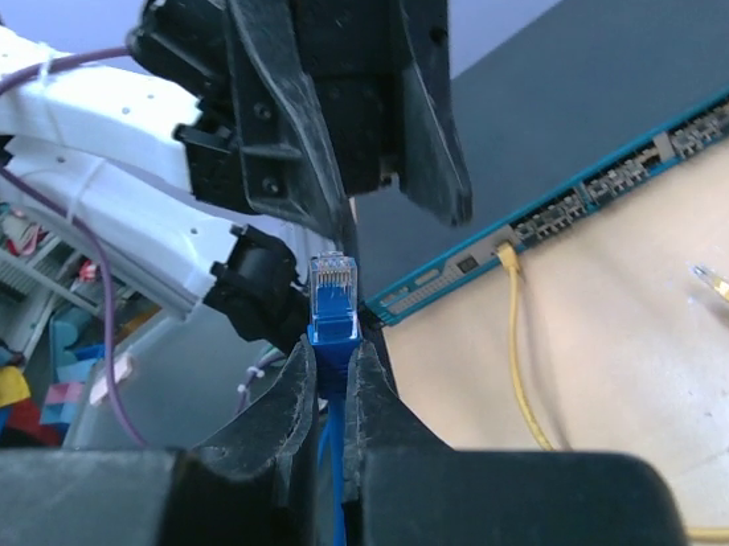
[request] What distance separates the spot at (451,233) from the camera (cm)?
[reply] 46.7 cm
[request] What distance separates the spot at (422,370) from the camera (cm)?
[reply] 45.2 cm
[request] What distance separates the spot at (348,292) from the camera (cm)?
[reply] 13.3 cm
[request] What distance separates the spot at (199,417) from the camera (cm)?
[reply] 64.1 cm
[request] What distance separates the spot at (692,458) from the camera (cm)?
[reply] 28.6 cm
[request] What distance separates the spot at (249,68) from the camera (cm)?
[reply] 20.7 cm
